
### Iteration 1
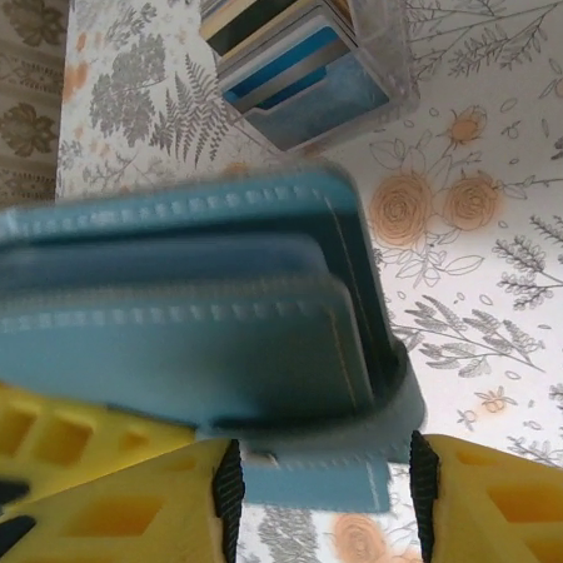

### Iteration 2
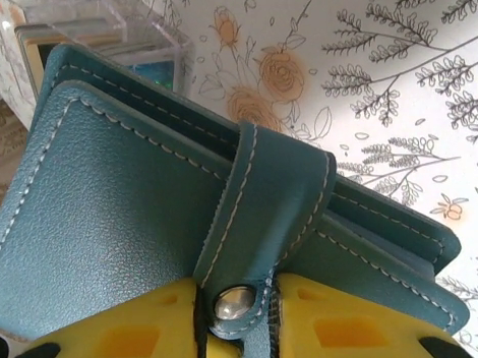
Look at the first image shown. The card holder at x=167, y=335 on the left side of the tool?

yes

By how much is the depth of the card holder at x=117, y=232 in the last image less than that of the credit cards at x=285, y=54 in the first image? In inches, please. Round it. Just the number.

7

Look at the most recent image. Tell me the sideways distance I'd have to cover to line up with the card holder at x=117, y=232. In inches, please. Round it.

1 to the left

